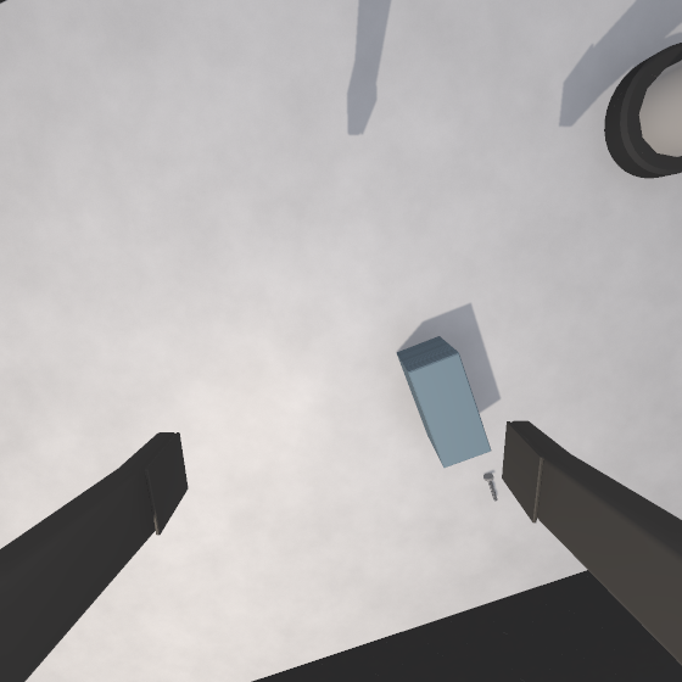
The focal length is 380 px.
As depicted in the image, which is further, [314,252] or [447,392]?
[314,252]

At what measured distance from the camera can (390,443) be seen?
36.8cm

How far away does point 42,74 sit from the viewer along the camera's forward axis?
0.929ft

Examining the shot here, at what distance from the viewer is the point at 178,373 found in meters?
0.344

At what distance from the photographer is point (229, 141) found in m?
0.298

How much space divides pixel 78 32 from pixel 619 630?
2.498 meters

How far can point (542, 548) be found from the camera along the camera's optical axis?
15.88 inches

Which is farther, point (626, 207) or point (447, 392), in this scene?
point (626, 207)

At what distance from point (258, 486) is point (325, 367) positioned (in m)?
0.142

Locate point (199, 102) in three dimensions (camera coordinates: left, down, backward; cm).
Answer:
(10.9, -18.3, -29.1)

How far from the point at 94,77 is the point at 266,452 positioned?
337mm

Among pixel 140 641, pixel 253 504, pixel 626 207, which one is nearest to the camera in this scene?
pixel 626 207

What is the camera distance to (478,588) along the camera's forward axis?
0.414 metres

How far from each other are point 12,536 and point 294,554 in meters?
0.285

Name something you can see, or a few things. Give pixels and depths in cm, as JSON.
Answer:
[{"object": "block", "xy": [445, 401], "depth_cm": 29.7}, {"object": "bolt", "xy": [490, 479], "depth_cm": 37.0}]

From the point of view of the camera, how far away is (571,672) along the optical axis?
5.660 feet

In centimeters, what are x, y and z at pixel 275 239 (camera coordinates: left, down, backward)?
(5.5, -8.6, -31.7)

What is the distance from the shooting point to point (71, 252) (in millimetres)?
315
